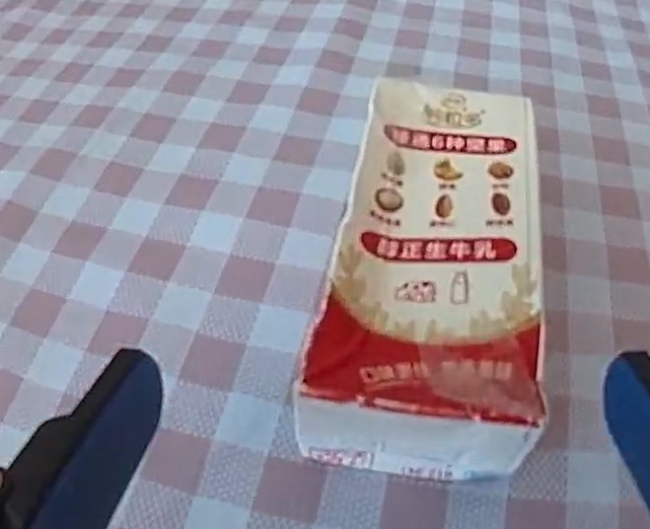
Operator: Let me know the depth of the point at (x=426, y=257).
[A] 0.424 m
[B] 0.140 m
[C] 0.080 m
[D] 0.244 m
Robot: B
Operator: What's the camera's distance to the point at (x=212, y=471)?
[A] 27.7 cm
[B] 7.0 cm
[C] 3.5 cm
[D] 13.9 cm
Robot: D
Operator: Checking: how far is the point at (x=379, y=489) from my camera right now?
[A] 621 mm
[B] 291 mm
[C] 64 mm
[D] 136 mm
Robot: D
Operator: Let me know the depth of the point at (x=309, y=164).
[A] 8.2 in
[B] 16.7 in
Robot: A
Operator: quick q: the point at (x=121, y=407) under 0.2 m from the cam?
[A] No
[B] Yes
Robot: B
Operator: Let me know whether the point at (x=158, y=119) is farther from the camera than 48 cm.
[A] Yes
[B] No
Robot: B
